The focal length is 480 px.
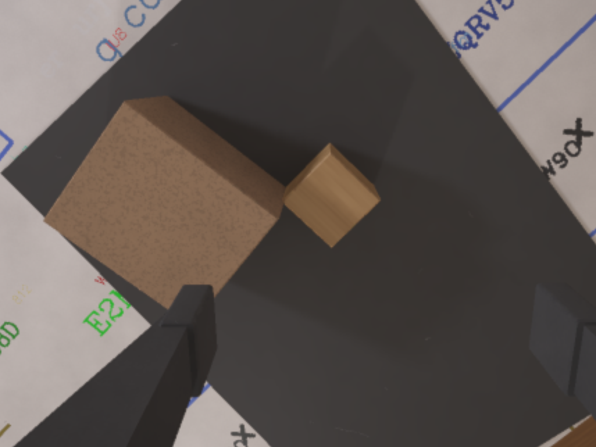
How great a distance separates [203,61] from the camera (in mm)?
292

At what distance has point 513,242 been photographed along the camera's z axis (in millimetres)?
316

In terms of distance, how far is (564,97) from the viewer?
11.38 inches

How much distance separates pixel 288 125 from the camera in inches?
11.85

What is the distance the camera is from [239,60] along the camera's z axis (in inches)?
11.45

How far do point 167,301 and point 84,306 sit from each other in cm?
11.6

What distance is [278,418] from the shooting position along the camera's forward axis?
0.364 metres

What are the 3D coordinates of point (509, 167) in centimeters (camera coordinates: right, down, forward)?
(13.4, -3.6, 30.2)

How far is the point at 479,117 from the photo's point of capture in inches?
11.55

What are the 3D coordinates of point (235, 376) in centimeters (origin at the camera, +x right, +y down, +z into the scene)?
(-4.5, 11.0, 35.6)

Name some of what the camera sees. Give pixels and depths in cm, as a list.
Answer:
- box (167,201): 24.8 cm
- block (331,195): 27.2 cm

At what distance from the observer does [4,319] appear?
35.4 cm

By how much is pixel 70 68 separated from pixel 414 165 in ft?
0.736
